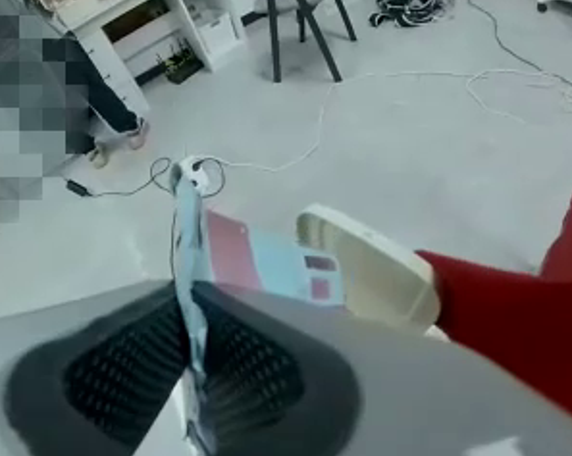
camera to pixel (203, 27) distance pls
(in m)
Approximately 1.512 meters.
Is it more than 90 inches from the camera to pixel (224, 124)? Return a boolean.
false
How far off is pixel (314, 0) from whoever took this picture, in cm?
The depth is 110.4 centimeters.
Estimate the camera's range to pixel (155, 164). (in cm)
133.9 centimeters from the camera.
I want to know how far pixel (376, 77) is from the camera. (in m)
The depth is 1.343 meters.
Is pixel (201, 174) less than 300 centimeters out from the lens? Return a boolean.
true
